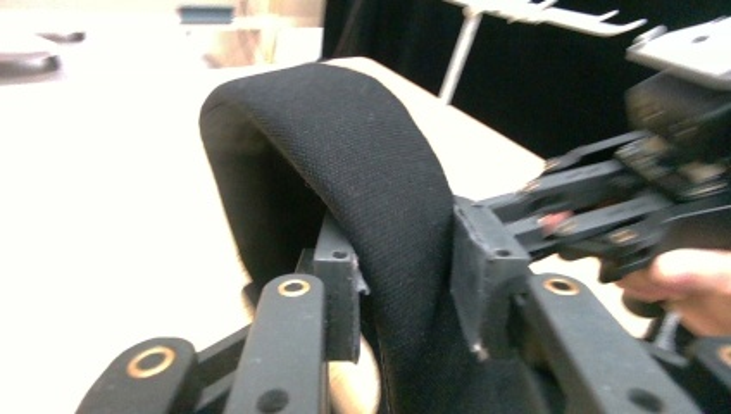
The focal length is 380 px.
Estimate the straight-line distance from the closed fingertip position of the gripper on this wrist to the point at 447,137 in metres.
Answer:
0.448

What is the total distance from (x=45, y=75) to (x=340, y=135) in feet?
6.224

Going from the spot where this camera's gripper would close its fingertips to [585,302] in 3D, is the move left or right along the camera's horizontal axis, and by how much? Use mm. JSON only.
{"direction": "right", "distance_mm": 28}

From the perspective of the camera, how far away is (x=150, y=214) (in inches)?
11.81

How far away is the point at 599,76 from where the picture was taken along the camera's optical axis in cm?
89.8

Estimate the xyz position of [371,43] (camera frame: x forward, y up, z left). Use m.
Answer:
(1.331, 0.582, -0.020)

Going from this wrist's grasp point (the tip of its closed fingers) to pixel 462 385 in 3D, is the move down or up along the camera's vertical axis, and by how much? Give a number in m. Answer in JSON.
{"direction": "down", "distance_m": 0.043}

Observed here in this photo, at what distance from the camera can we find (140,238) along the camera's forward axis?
0.917ft

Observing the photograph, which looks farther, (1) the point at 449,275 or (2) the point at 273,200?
(2) the point at 273,200

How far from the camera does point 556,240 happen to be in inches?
6.74

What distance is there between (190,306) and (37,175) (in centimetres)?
18.6

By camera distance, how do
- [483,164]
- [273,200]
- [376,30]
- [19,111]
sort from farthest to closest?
[376,30] > [483,164] > [19,111] > [273,200]

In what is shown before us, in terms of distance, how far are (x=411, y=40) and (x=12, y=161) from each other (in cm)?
110.5

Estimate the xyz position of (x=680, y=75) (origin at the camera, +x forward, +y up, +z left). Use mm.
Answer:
(174, 62, -147)

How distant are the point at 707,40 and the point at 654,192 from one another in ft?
0.231

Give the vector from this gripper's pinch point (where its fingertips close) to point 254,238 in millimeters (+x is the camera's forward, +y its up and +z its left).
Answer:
(88, -15, 69)

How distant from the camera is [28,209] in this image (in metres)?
0.276

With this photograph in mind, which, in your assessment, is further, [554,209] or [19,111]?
[19,111]

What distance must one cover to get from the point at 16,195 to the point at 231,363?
0.324m

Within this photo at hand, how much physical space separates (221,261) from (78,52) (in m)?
1.926

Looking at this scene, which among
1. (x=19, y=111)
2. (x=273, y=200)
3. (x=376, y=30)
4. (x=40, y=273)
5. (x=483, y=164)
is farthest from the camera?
(x=376, y=30)

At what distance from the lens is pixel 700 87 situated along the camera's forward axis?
0.547 feet

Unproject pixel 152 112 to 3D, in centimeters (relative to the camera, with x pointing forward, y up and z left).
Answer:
(41.0, 10.4, 23.5)

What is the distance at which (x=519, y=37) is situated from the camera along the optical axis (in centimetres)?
98.1

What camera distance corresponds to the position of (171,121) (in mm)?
405

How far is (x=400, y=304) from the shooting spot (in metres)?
0.090

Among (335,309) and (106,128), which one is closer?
(335,309)
